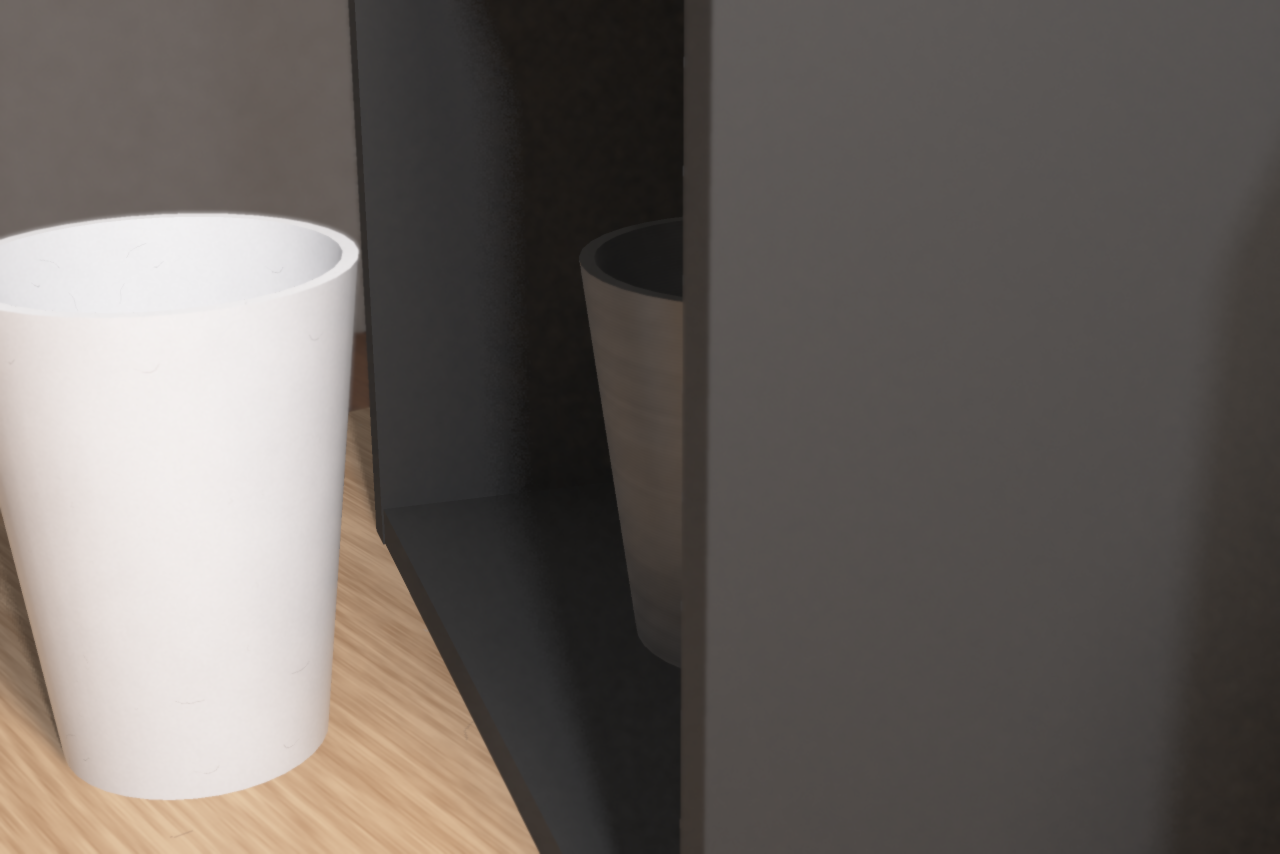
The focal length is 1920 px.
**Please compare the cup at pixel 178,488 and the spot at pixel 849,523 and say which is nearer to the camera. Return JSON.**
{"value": "spot at pixel 849,523"}

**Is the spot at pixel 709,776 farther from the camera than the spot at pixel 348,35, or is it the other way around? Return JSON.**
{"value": "spot at pixel 348,35"}

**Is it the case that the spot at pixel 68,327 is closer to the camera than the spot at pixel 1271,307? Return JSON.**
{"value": false}

